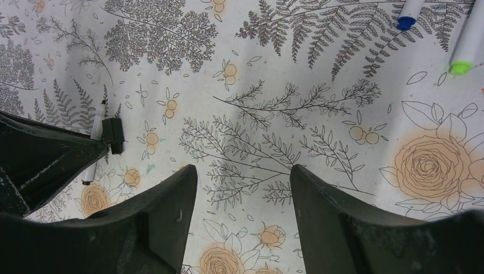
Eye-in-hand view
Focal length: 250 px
If the wrist turned the camera away from the blue-ended pen at 402,27, would it be turning left or right?
left
Would you need to add to the blue-ended pen at 402,27's x-coordinate to reach the centre's x?
no
